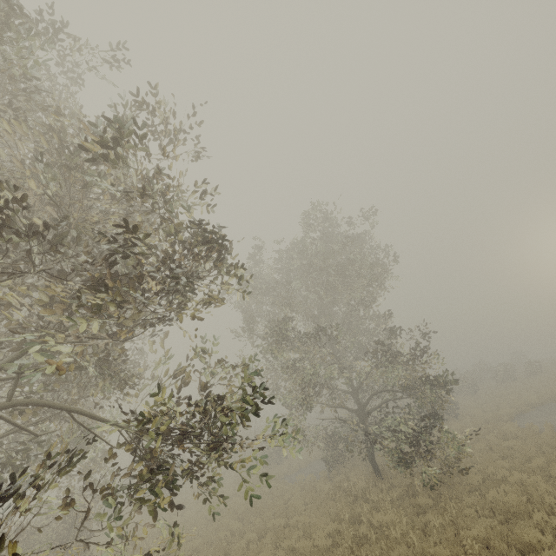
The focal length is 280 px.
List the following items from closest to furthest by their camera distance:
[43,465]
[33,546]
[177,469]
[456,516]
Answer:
[43,465]
[456,516]
[33,546]
[177,469]

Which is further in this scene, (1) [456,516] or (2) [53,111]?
(1) [456,516]

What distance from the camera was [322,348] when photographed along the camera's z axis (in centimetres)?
1392

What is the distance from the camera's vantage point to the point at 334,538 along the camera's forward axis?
35.4 feet

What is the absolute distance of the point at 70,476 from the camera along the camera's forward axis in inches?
438

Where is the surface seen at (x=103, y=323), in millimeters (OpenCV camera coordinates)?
(-3125, 818, 4988)

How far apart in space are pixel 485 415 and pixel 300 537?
1864 cm

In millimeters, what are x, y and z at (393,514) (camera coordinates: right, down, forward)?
(4260, 8695, 10211)

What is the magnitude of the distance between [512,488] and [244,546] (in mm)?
10757

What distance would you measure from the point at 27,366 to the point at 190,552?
593 inches

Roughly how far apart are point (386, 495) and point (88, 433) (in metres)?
12.0

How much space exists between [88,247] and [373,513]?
44.8ft

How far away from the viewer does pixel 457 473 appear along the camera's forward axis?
42.9 ft

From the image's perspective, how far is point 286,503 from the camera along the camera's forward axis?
52.4ft

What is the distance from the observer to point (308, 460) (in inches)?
985

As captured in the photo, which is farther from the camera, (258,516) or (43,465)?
(258,516)

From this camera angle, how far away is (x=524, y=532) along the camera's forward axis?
25.8ft

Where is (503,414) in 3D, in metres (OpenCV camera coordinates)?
(16.89, 10.25, 20.83)

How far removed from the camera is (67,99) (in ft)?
22.9

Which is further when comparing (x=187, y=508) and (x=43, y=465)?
(x=187, y=508)

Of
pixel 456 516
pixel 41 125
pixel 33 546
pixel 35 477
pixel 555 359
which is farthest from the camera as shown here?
pixel 555 359

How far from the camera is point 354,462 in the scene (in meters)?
19.6
